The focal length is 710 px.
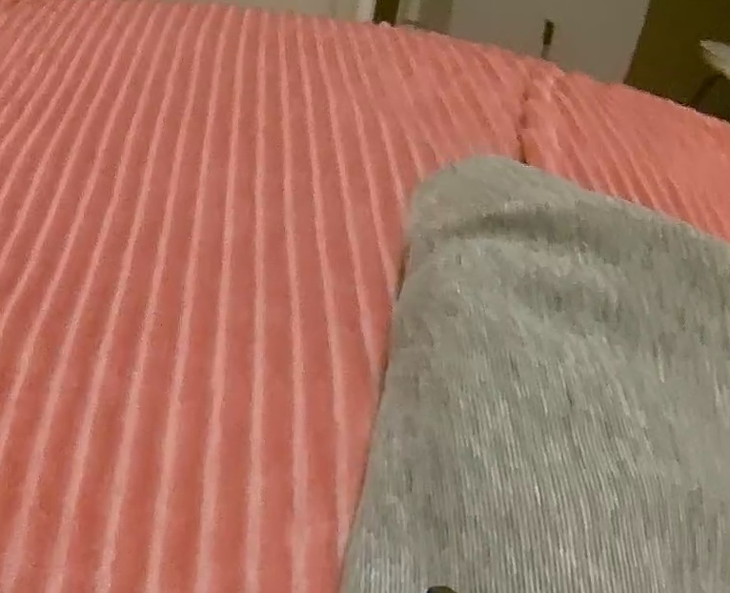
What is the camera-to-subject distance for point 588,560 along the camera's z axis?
0.160 meters

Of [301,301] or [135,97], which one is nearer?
[301,301]

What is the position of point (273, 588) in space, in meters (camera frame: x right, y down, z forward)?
(-0.022, 0.075, 0.174)

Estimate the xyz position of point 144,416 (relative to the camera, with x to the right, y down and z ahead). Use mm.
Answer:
(-67, 36, 209)

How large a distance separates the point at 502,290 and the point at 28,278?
0.553ft

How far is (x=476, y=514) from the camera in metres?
0.164

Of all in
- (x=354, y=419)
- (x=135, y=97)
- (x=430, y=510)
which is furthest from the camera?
(x=135, y=97)

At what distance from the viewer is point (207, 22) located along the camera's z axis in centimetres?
46.7

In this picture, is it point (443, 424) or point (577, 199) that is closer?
point (443, 424)

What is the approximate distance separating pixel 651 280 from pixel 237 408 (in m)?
0.141

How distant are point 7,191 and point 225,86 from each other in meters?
0.146

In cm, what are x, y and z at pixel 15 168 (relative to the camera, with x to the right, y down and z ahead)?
(-15.7, -6.5, 30.3)

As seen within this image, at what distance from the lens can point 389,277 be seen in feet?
0.929

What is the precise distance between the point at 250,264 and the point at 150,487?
108 mm

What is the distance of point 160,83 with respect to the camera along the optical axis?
0.382m

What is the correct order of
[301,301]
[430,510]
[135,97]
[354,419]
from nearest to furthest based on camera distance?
1. [430,510]
2. [354,419]
3. [301,301]
4. [135,97]

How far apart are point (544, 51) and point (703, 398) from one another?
1.298 m

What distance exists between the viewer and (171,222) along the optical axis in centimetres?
28.9

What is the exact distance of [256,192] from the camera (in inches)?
12.37

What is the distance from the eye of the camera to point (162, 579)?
0.555 feet

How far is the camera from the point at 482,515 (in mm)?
164

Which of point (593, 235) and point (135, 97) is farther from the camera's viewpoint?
point (135, 97)

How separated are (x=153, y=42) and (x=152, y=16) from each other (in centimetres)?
4.9
